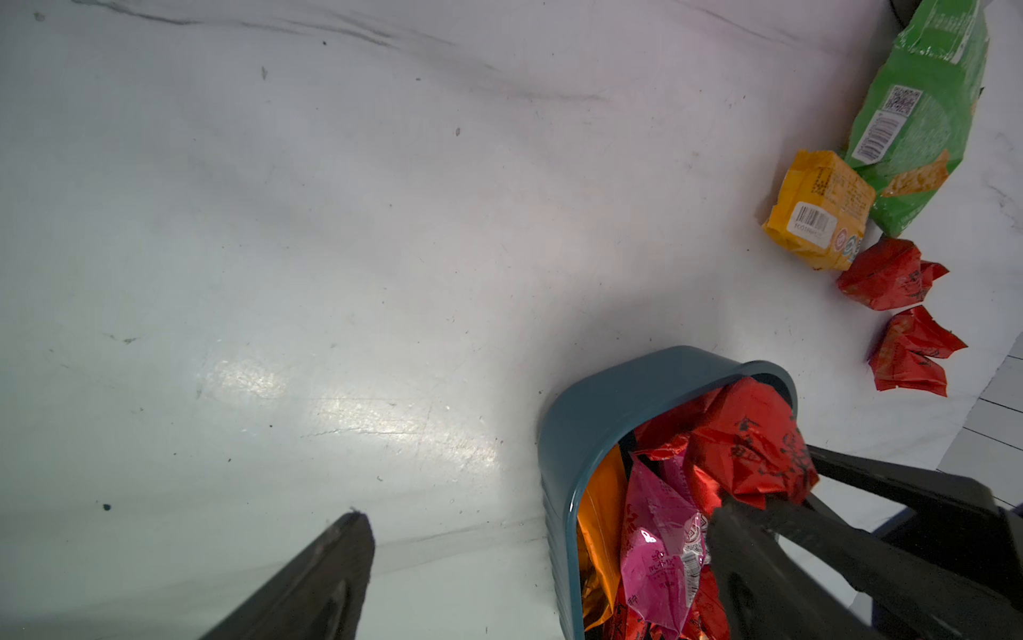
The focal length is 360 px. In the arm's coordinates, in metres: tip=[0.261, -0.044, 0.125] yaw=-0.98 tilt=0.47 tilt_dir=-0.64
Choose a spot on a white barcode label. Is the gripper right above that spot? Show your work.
White barcode label: at (811, 223)
Spot straight below the gripper: (431, 362)
Gap right in the image ≈ 0.240 m
Gap up in the image ≈ 0.061 m
Image right, in the arm's axes = (cos(yaw), sin(yaw)) = (cos(-0.98), sin(-0.98)) = (0.557, -0.830)
Image up, in the arm's axes = (-sin(yaw), cos(yaw)) = (0.830, 0.557)
Move = gap right * image right + gap up * image up = 0.240 * (0.557, -0.830) + 0.061 * (0.830, 0.557) = (0.184, -0.165) m
Target = tip + move = (0.261, -0.044) + (0.184, -0.165) = (0.445, -0.209) m
Distance to move = sqrt(0.184^2 + (-0.165)^2) = 0.247 m
Lined up (within 0.02 m)? 0.247 >= 0.02, so no
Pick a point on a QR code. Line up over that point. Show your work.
QR code: at (903, 96)
Spot straight below the gripper: (431, 362)
Gap right in the image ≈ 0.302 m
Gap up in the image ≈ 0.133 m
Image right, in the arm's axes = (cos(yaw), sin(yaw)) = (cos(-0.98), sin(-0.98)) = (0.557, -0.830)
Image up, in the arm's axes = (-sin(yaw), cos(yaw)) = (0.830, 0.557)
Move = gap right * image right + gap up * image up = 0.302 * (0.557, -0.830) + 0.133 * (0.830, 0.557) = (0.279, -0.177) m
Target = tip + move = (0.261, -0.044) + (0.279, -0.177) = (0.540, -0.221) m
Distance to move = sqrt(0.279^2 + (-0.177)^2) = 0.330 m
Already lined up (within 0.02 m)? 0.330 >= 0.02, so no
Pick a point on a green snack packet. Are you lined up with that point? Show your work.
Green snack packet: at (911, 127)
Spot straight below the gripper: (431, 362)
Gap right in the image ≈ 0.306 m
Gap up in the image ≈ 0.115 m
Image right, in the arm's axes = (cos(yaw), sin(yaw)) = (cos(-0.98), sin(-0.98)) = (0.557, -0.830)
Image up, in the arm's axes = (-sin(yaw), cos(yaw)) = (0.830, 0.557)
Move = gap right * image right + gap up * image up = 0.306 * (0.557, -0.830) + 0.115 * (0.830, 0.557) = (0.266, -0.190) m
Target = tip + move = (0.261, -0.044) + (0.266, -0.190) = (0.527, -0.234) m
Distance to move = sqrt(0.266^2 + (-0.190)^2) = 0.327 m
Lined up (within 0.02 m)? 0.327 >= 0.02, so no
